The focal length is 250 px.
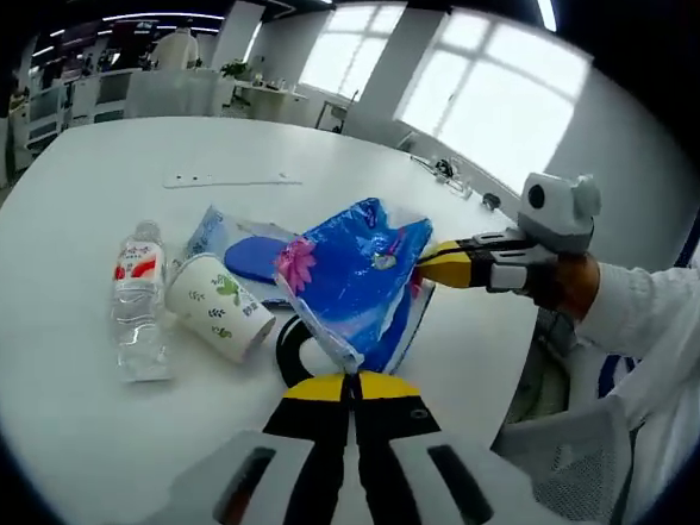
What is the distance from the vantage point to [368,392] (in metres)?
0.089

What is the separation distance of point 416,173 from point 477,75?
186.4cm

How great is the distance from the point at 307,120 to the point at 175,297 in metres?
3.769

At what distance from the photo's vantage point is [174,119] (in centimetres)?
61.1

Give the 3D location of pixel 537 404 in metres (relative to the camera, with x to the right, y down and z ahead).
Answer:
(1.459, 1.107, 1.309)

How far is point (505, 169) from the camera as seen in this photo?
187.3 cm

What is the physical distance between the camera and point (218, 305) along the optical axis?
16.8cm

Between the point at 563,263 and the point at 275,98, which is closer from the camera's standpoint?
the point at 563,263

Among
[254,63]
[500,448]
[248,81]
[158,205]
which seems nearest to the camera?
[500,448]

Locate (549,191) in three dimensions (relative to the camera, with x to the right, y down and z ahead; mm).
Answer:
(181, -65, 168)

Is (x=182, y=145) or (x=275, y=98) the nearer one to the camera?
(x=182, y=145)

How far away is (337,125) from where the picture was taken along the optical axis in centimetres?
293.2

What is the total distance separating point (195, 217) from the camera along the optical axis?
0.310 metres

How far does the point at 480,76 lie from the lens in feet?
5.745

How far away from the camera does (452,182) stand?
1.420 meters

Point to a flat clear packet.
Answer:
(230, 241)

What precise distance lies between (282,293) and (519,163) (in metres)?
2.369

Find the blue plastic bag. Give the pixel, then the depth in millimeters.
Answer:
[355, 276], 153 millimeters

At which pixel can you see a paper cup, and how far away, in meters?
(220, 308), 0.168 meters

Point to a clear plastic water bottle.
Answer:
(137, 302)

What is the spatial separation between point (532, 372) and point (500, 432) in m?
2.057
